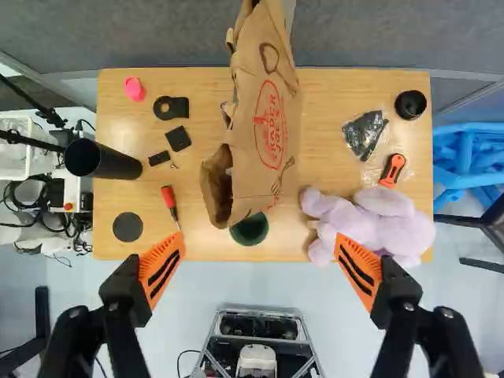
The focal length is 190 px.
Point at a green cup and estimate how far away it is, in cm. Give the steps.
Pixel: (249, 232)
Edges: (234, 239), (268, 223)
Size in pixels = √((268 − 234)² + (239 − 223)²) = 38 px
Physical size ≈ 8.3 cm
Distance from the camera = focal length × physical size ÷ size in pixels = 190 × 8.3 ÷ 38 = 41.5 cm
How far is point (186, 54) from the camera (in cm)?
57.4
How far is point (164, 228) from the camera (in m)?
0.577
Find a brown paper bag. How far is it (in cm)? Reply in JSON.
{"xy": [249, 173], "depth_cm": 31.0}
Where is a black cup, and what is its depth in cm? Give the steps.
Pixel: (90, 159)
Edges: (101, 177), (104, 145)
Size in pixels = √((104 − 101)² + (177 − 145)²) = 32 px
Physical size ≈ 7.3 cm
Distance from the camera = focal length × physical size ÷ size in pixels = 190 × 7.3 ÷ 32 = 43.3 cm
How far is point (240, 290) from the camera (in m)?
1.247
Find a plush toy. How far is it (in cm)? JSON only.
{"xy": [383, 222], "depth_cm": 42.9}
